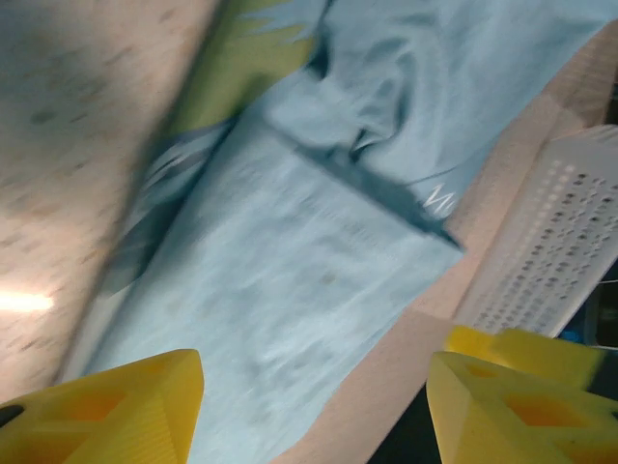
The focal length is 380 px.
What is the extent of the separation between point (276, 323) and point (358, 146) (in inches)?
3.36

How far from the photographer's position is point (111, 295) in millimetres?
123

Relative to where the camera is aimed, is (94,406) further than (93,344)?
No

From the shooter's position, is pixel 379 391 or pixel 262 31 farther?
pixel 379 391

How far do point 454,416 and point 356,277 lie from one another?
0.348 ft

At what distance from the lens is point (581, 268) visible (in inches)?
14.21

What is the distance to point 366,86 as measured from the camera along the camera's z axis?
0.144m

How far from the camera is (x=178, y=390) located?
79mm

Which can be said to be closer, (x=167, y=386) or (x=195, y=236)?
(x=167, y=386)

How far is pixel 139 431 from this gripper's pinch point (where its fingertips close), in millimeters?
42

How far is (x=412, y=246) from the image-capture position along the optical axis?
0.191 meters

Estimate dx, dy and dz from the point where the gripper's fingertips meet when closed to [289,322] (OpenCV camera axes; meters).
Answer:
(-0.010, 0.008, 0.080)

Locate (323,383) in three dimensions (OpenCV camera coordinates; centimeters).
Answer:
(0.9, 9.3, 22.9)

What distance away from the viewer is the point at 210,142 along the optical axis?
4.51 inches

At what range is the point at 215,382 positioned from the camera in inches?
6.39

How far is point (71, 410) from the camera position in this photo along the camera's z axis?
6.7cm

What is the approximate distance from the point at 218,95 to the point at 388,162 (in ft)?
0.289

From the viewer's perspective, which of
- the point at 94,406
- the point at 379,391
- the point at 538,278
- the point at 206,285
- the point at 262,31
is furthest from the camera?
the point at 379,391

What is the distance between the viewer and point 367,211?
160 mm

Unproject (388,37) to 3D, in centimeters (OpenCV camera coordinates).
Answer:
(3.1, -7.4, 14.3)

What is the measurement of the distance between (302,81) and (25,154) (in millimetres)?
83

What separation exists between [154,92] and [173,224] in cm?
3.9

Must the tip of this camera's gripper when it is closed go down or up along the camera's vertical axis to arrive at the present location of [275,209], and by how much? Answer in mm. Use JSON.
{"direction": "up", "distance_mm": 42}

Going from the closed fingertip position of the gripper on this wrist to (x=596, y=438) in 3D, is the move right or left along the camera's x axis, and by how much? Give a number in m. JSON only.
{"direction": "right", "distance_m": 0.042}

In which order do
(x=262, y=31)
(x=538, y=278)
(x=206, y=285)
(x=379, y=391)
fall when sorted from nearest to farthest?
(x=262, y=31) → (x=206, y=285) → (x=538, y=278) → (x=379, y=391)

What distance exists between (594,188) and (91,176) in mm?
405

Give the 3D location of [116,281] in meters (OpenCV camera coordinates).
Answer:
(-0.063, 0.016, 0.121)
